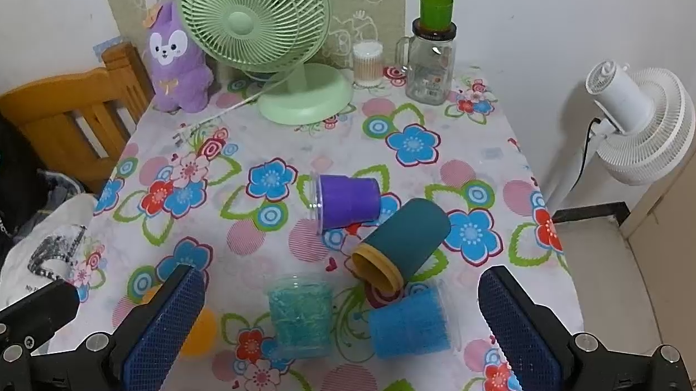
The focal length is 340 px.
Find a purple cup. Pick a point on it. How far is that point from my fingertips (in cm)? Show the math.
Where the fingertips would meet: pixel (343, 267), depth ≈ 12.9 cm
Purple cup: pixel (344, 199), depth ≈ 39.4 cm
Ahead = object depth − fingertip depth = 39.4 − 12.9 = 26.5 cm
Right of the fingertips ≈ 0.3 cm
Down from the fingertips ≈ -0.5 cm
Distance = √(ahead² + right² + down²) = √(26.5² + 0.3² + (-0.5)²) = 26.5 cm
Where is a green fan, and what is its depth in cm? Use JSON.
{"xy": [254, 0], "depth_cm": 37.1}
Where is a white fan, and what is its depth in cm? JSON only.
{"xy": [620, 141], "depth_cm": 57.1}
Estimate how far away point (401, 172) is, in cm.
49.1
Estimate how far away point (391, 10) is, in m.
0.60
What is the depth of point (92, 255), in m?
0.42
